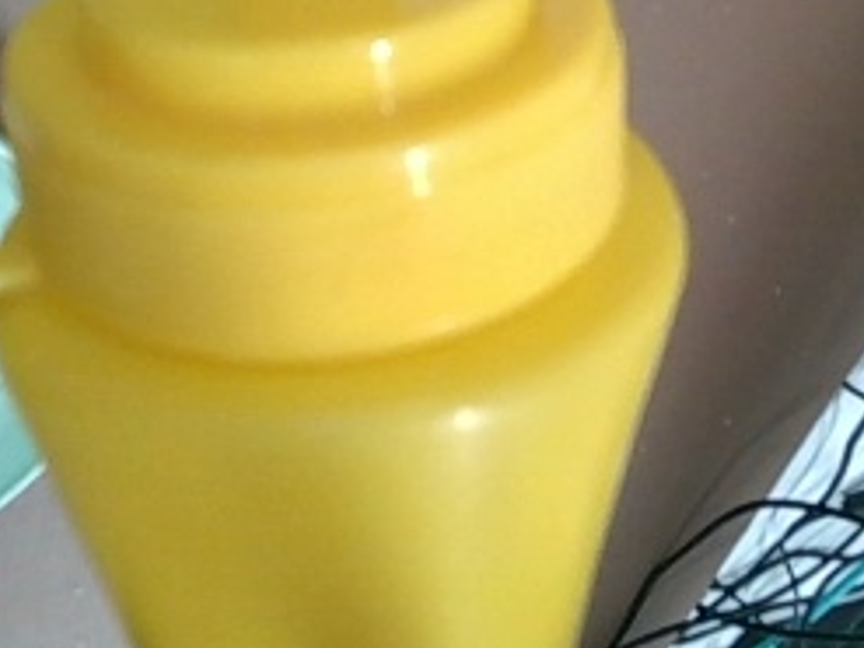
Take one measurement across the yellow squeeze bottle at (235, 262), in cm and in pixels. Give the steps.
Real span: about 4.1 cm
Endpoints: (6, 367), (621, 88)
Span in the image = sqrt((621 - 6)^2 + (367 - 88)^2) = 675 px
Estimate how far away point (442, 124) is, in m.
0.08
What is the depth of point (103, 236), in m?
0.08
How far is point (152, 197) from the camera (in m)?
0.07
